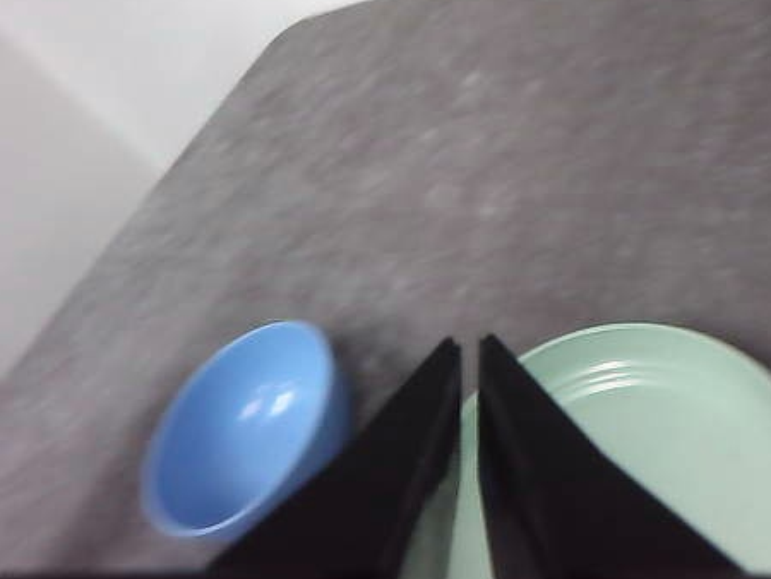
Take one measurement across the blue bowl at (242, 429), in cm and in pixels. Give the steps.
Physical size ≈ 13.8 cm
Opposite edges: (145, 516), (333, 356)
Size in the image = √((333 − 145)² + (516 − 356)²) = 247 px
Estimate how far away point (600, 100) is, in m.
0.58
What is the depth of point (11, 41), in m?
1.18
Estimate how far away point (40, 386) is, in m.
0.73
